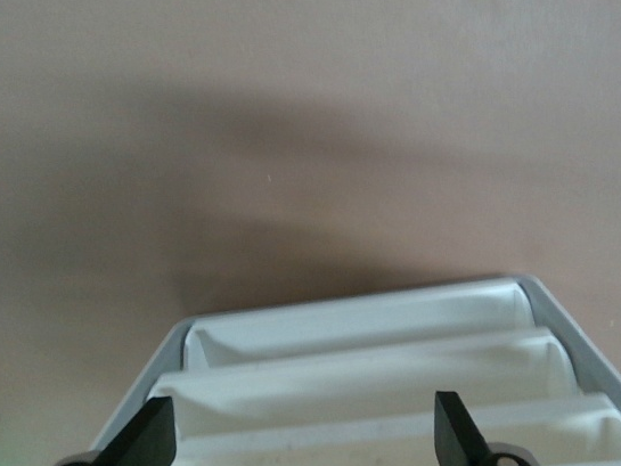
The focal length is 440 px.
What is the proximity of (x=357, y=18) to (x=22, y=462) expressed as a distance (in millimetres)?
524

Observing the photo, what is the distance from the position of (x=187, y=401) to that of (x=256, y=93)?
20.8 cm

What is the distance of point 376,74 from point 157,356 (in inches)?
9.75

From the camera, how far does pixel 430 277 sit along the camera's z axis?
13.38 inches

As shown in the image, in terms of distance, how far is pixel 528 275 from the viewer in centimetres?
32.6

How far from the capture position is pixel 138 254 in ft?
1.168

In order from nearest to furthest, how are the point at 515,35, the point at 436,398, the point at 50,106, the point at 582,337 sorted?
the point at 436,398, the point at 582,337, the point at 515,35, the point at 50,106

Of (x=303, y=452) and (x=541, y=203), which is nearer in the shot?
(x=303, y=452)

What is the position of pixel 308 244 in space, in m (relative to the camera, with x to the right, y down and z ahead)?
(-0.001, 0.009, 0.339)

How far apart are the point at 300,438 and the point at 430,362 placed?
9.7 centimetres

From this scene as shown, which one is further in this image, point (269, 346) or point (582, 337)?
point (269, 346)

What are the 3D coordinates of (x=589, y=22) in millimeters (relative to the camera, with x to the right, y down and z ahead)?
(172, -130, 262)

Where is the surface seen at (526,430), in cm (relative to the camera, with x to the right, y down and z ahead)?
(9.8, 8.9, 19.2)

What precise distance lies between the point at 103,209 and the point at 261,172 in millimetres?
127

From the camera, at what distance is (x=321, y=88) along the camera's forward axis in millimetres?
295

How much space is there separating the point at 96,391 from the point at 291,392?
0.232 m

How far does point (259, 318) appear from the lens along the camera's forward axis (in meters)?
0.348

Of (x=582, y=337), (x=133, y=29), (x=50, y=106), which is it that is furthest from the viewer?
(x=50, y=106)

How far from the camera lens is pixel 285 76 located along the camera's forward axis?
0.294m

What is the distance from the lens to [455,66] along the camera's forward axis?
0.919 feet

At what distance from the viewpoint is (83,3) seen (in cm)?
28.9

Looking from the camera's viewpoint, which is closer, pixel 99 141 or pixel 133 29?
pixel 133 29

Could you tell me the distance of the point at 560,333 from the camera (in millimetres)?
258
